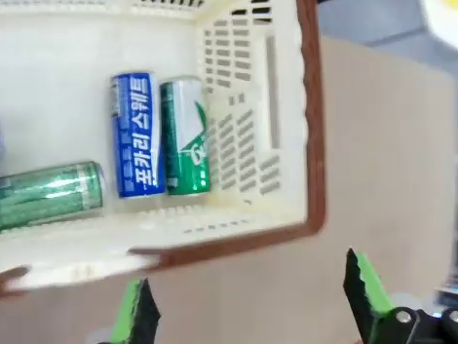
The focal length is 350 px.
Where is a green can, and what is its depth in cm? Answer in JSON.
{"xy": [187, 165], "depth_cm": 38.7}
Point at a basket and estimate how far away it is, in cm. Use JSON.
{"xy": [28, 30], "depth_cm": 32.4}
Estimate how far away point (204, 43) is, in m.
0.407
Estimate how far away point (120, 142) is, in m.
0.356
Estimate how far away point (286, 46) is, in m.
0.283
